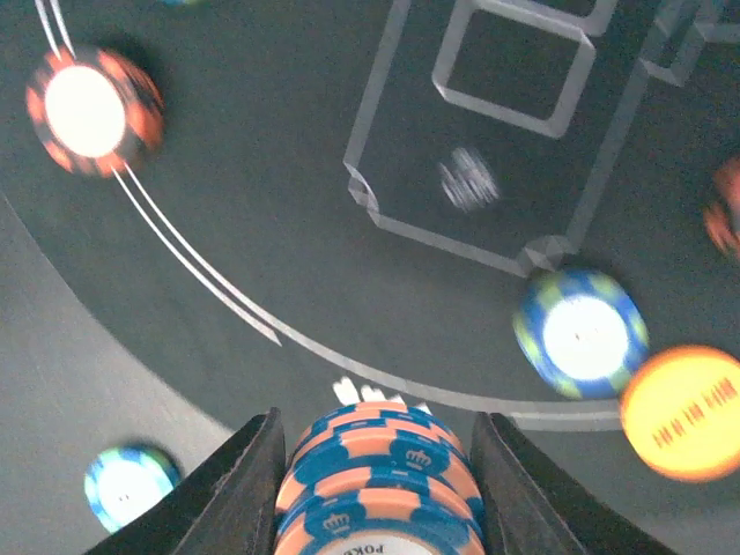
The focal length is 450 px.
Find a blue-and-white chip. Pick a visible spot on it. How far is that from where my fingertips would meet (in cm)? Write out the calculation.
Where the fingertips would meet: at (378, 436), depth ≈ 9.6 cm
Blue-and-white chip: at (130, 479), depth ≈ 19.0 cm
Forward = object depth − fingertip depth = 19.0 − 9.6 = 9.4 cm
Right of the fingertips ≈ -10.3 cm
Down from the fingertips ≈ 5.2 cm
Straight-line distance = √(forward² + right² + down²) = √(9.4² + (-10.3)² + 5.2²) = 14.9 cm
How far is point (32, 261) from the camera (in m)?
0.184
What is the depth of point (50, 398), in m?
0.194
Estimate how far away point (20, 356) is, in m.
0.192
